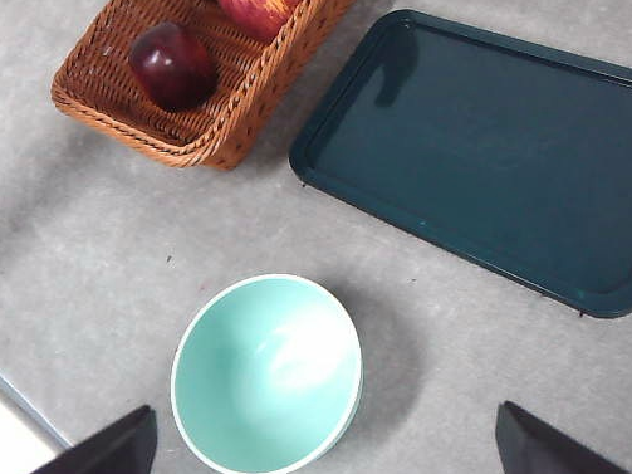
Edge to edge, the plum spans 0.06 m.
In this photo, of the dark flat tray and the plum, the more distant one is the plum.
